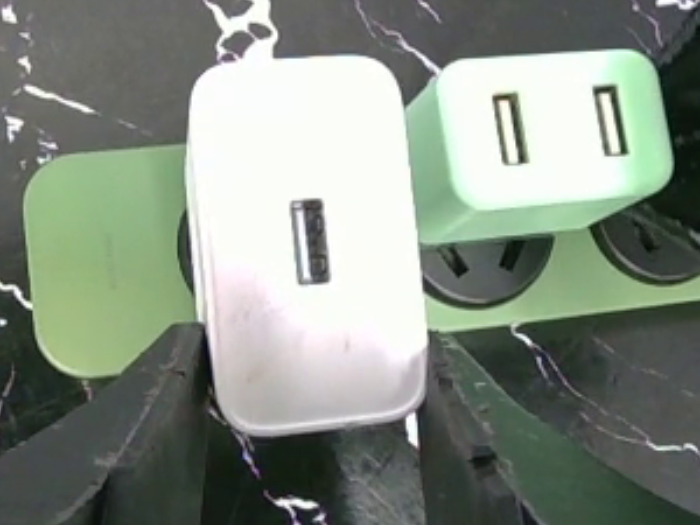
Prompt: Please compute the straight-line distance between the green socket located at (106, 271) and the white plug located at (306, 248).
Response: approximately 2.7in

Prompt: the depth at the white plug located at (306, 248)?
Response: approximately 5.1in

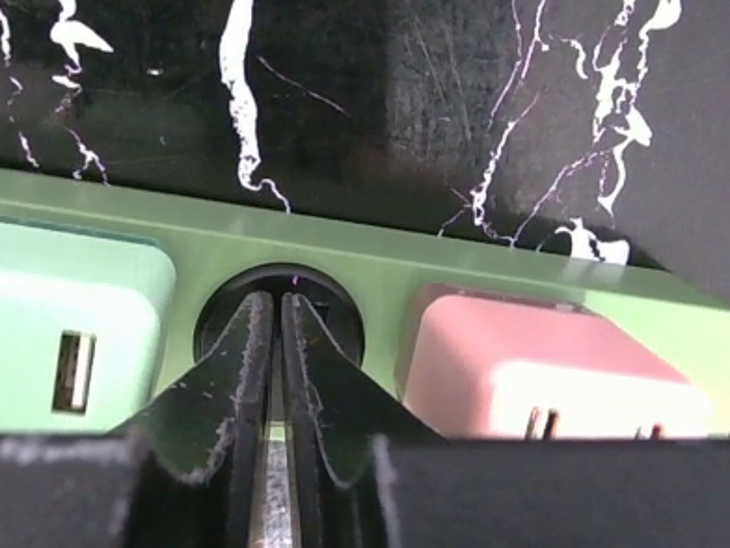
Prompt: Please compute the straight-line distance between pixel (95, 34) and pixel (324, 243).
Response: approximately 2.8in

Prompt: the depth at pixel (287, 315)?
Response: approximately 5.3in

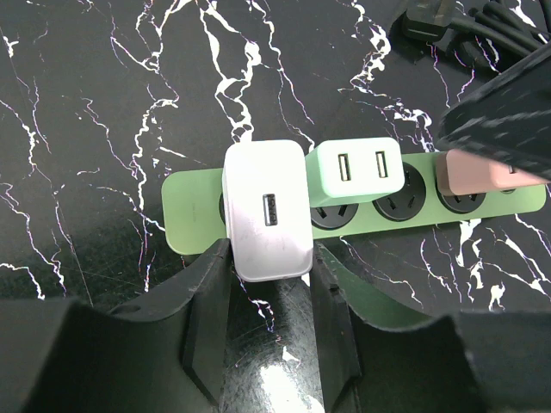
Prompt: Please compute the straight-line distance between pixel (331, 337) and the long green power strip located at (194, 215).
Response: approximately 4.4in

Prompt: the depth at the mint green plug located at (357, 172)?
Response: approximately 5.9in

